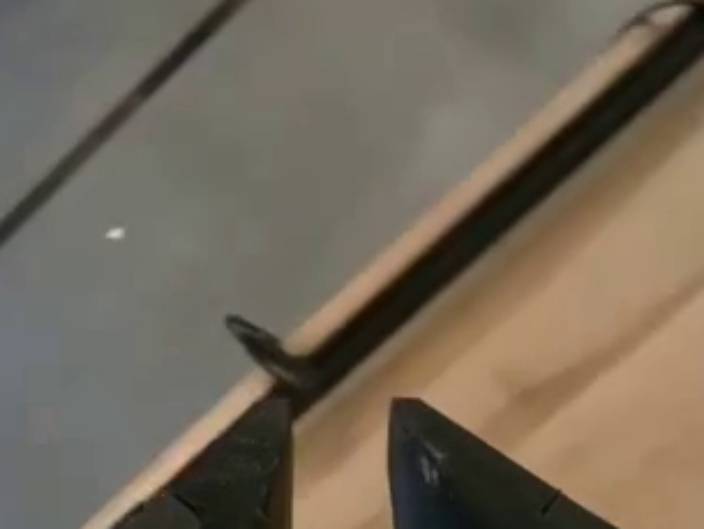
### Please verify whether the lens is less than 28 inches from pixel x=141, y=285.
no

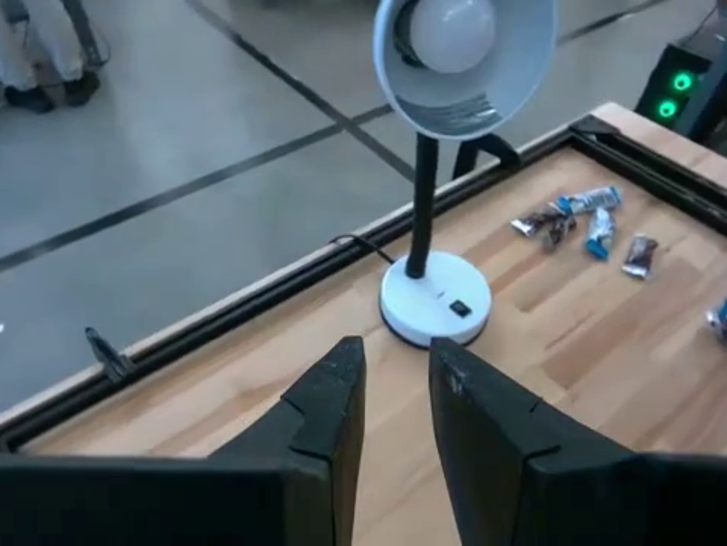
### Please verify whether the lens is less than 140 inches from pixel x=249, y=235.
yes

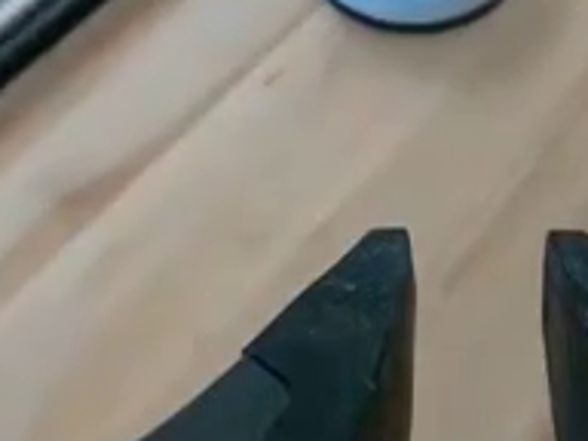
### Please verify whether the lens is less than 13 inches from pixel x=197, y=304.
no

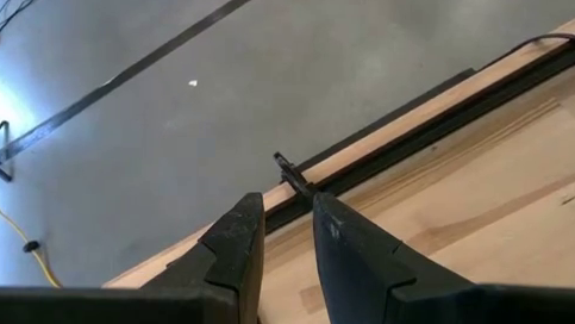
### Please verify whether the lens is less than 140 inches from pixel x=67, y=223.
yes

